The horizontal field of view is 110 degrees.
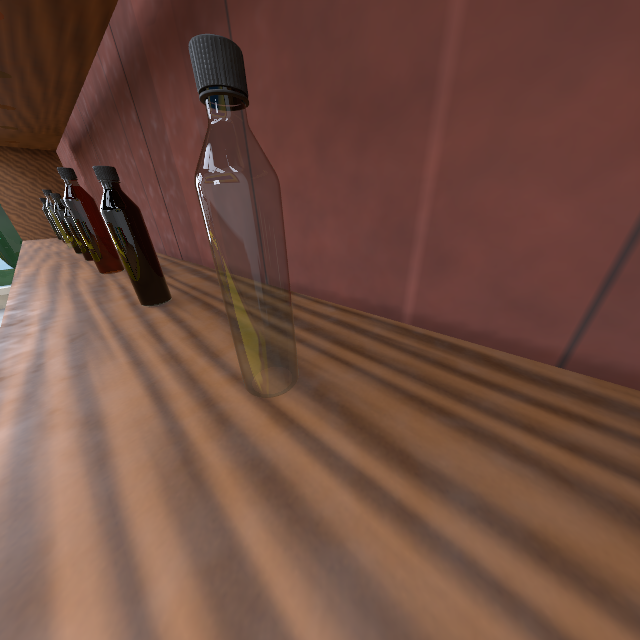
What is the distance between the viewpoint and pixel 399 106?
383 millimetres

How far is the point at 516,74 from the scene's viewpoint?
0.956ft

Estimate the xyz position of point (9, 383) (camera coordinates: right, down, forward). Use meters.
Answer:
(-0.422, 0.086, 0.305)

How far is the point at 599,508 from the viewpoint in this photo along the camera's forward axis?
162 millimetres

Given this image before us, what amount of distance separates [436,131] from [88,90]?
200.8cm

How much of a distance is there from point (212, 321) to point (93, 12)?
3.344 feet

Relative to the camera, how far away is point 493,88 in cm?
30.8

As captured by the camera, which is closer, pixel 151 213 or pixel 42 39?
pixel 42 39

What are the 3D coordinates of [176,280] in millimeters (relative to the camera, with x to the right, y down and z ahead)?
(-462, -127, 723)

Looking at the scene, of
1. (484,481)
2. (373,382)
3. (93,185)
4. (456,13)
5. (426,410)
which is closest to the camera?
(484,481)

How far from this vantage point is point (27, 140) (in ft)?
5.699

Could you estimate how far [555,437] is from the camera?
210mm

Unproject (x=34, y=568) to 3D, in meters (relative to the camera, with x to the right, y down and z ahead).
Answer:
(-0.184, 0.160, 0.144)

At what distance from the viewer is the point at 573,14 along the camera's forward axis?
25.1 centimetres

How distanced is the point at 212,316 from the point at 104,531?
35.8cm

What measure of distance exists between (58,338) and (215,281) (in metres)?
0.360

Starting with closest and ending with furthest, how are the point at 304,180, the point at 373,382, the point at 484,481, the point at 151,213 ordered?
the point at 484,481 → the point at 373,382 → the point at 304,180 → the point at 151,213

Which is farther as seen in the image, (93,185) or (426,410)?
(93,185)

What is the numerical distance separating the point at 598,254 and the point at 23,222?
141.44 inches

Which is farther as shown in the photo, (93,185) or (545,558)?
(93,185)

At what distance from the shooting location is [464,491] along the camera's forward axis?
17.4 centimetres

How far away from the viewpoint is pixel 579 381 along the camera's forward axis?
0.893 ft

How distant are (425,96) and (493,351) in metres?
0.412
